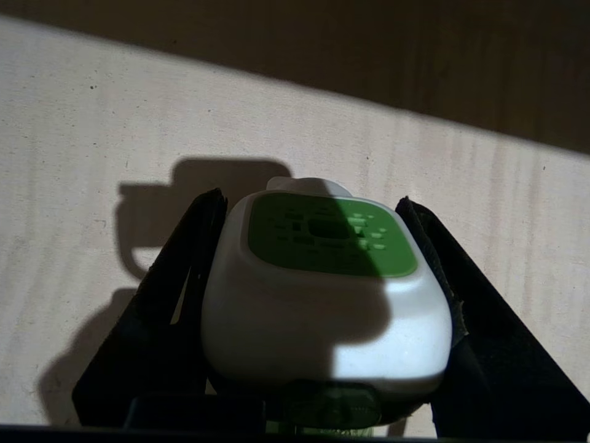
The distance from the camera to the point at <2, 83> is 152mm.
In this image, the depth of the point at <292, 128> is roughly 175mm.
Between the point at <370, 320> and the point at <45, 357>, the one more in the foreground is the point at <370, 320>.
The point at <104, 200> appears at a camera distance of 160mm.
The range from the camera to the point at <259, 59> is 173mm.
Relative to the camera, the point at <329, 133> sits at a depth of 178mm.
